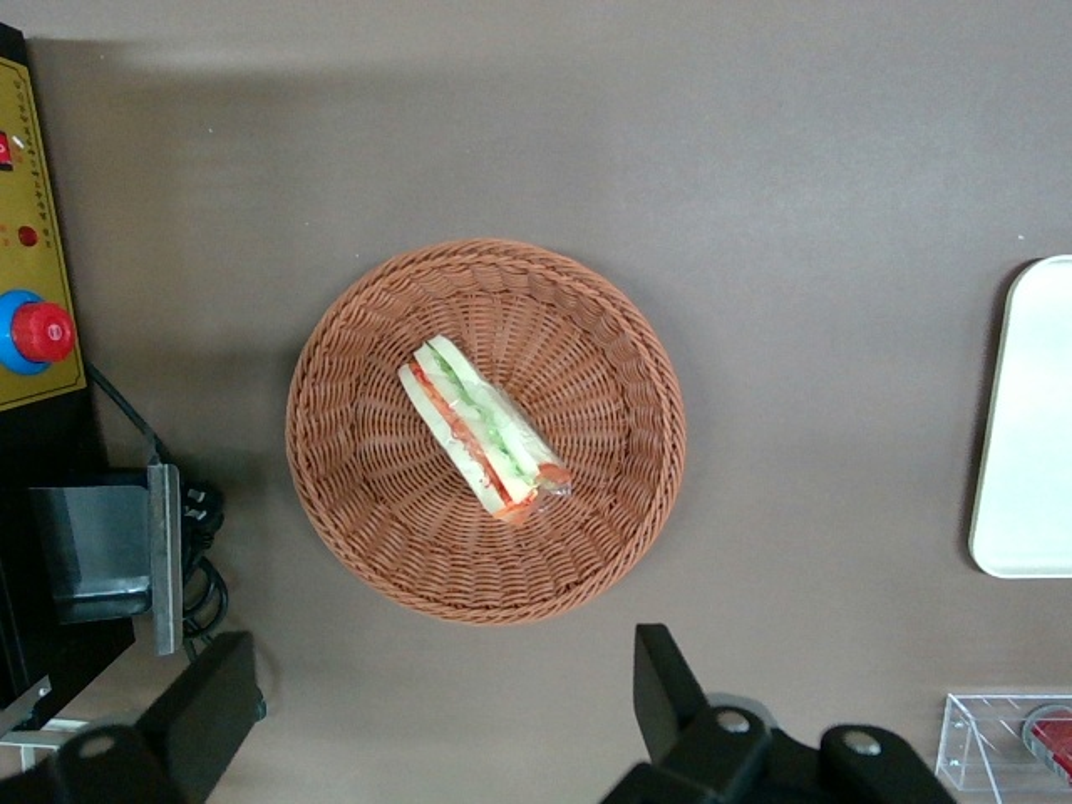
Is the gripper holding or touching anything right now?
No, the gripper doesn't appear to be holding or touching anything.
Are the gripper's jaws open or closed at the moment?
They look open.
With the gripper opened to 10 cm, will the basket @ x=371, y=486 fit between the fingers?
No
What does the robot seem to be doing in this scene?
It seems to be handling food, either picking up or having just placed a wrapped sandwich in a wicker basket.
